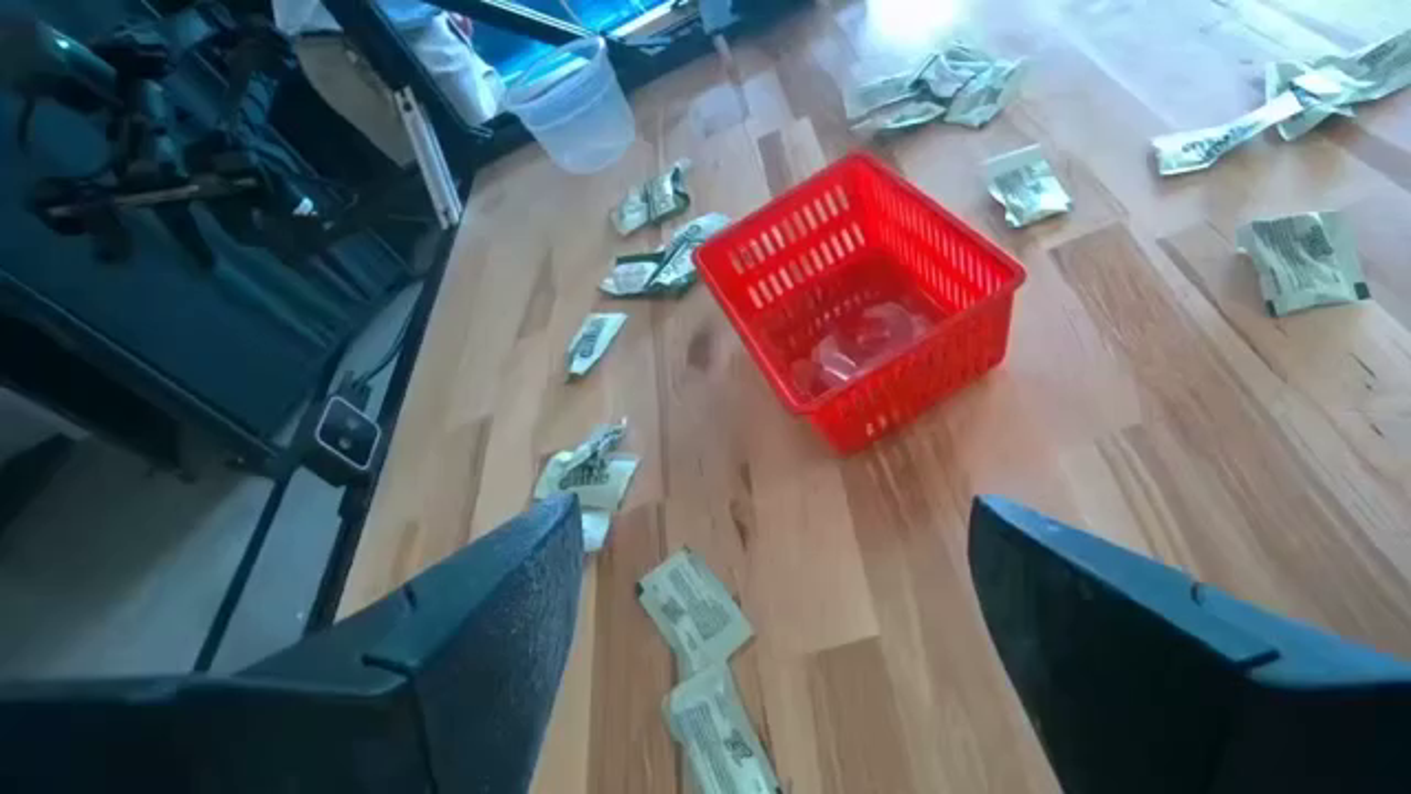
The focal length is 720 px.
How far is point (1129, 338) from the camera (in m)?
0.319
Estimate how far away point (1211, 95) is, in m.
0.392
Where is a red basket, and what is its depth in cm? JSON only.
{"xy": [849, 245], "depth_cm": 42.5}
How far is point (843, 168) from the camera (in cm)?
40.2
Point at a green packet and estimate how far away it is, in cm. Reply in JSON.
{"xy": [1301, 245], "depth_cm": 29.6}
